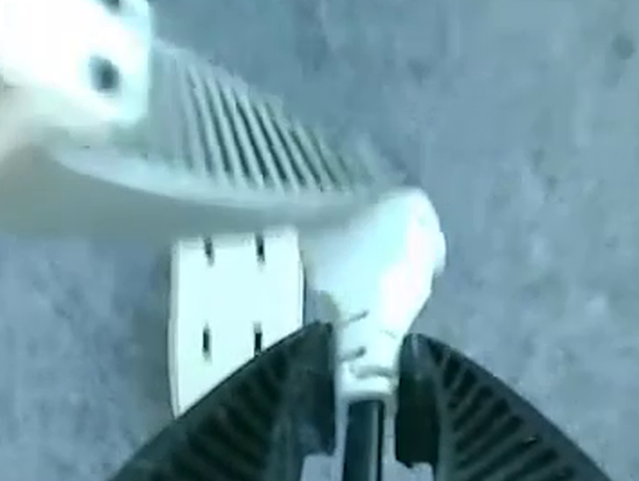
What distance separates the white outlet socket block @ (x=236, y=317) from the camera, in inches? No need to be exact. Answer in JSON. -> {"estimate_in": 7}
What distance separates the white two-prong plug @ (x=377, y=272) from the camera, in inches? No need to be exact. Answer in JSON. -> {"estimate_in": 5}
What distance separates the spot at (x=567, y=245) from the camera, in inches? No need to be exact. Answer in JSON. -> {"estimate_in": 8}
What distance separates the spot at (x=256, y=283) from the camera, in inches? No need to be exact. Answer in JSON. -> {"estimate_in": 8}
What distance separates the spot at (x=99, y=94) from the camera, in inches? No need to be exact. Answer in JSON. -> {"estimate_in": 4}
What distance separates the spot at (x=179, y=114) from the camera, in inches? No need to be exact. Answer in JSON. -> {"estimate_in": 5}
